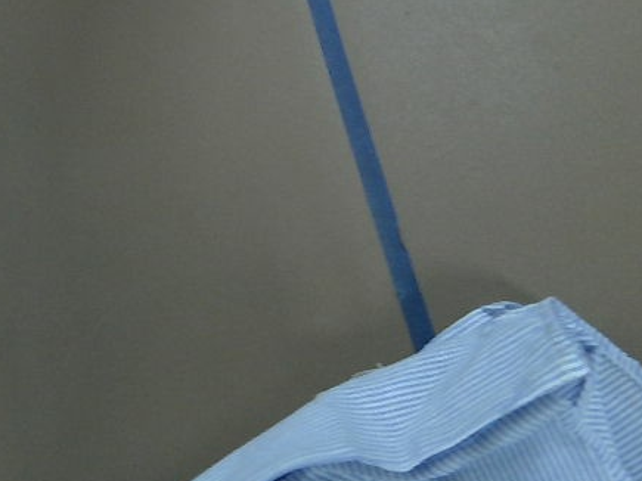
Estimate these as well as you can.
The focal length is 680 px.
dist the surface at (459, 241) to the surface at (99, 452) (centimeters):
17.6
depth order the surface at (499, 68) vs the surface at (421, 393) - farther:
surface at (499, 68)
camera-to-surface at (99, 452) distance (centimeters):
28.2
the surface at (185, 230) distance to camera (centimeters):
29.9
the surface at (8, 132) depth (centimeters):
31.5
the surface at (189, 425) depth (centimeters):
28.2
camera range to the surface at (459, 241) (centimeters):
29.1
